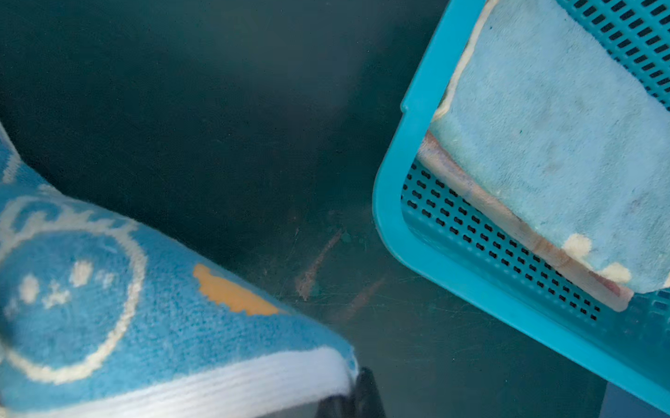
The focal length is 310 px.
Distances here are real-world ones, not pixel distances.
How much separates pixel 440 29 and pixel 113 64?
8.13 inches

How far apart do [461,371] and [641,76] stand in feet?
0.95

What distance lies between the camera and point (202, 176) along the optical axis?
224 mm

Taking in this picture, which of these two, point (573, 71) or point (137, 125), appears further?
point (573, 71)

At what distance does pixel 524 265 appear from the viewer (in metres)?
0.28

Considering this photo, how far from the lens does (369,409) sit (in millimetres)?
77

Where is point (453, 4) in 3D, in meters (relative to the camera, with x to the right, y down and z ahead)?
(0.060, -0.097, 0.162)

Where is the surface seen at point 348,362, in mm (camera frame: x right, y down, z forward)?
(4, 44, 95)

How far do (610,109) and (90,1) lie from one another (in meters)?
0.39

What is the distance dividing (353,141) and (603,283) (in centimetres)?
25.9

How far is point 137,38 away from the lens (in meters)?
0.21

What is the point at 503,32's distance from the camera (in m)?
0.22

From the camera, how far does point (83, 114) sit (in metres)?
0.21

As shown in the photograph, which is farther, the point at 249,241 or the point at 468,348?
the point at 468,348

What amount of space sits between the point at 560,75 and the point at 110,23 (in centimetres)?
32.2

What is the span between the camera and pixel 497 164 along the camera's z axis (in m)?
0.23

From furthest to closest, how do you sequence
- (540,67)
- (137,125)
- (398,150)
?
(540,67)
(137,125)
(398,150)

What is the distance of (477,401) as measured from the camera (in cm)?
28.3

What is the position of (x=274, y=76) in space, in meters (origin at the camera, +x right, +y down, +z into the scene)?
(-0.045, -0.092, 0.235)

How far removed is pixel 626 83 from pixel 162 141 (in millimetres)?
357

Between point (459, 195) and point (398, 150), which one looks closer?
point (398, 150)

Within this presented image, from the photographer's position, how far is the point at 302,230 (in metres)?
0.24

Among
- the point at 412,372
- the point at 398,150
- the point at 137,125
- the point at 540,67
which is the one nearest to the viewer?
the point at 398,150
